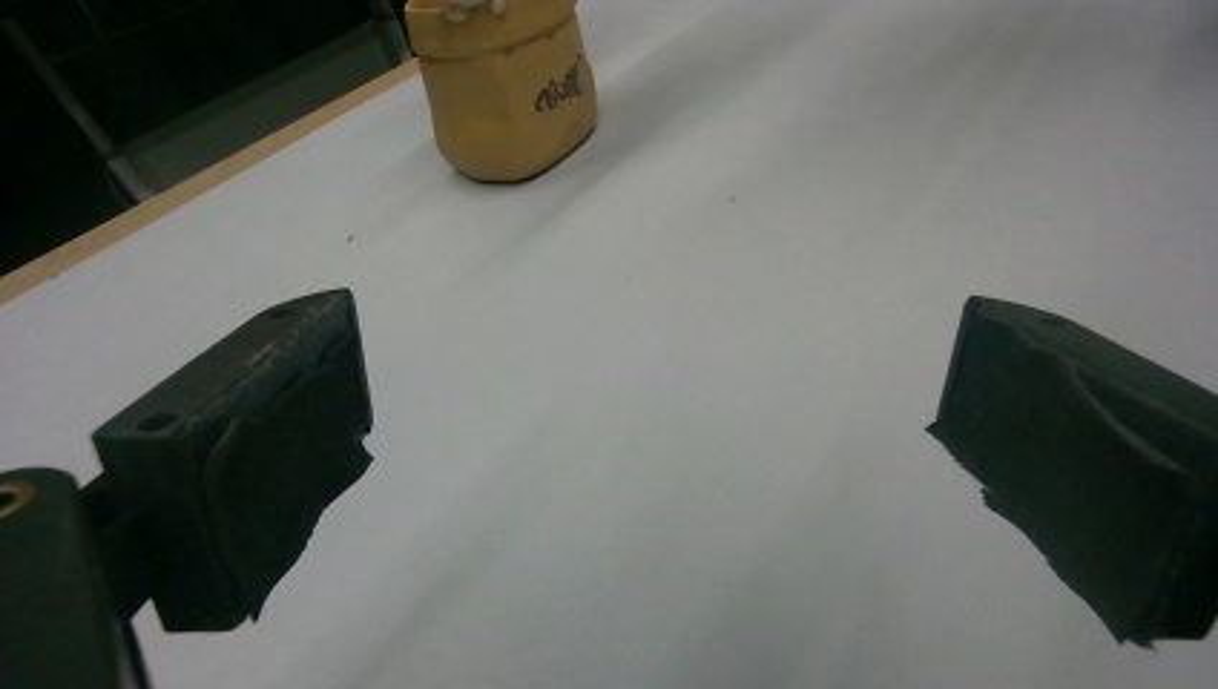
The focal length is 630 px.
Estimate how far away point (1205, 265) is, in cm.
18.5
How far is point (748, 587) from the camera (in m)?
0.14
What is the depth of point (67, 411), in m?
0.24
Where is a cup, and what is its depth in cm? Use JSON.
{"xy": [501, 87], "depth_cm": 26.9}
